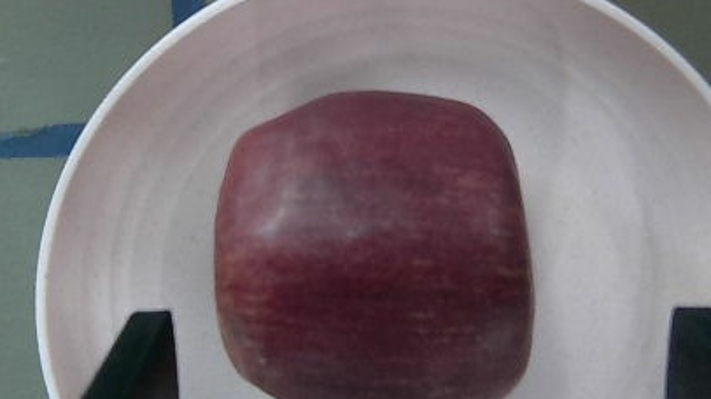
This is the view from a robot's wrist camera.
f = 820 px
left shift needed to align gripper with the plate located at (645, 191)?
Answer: Nope.
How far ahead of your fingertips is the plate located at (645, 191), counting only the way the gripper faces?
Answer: About 7 cm.
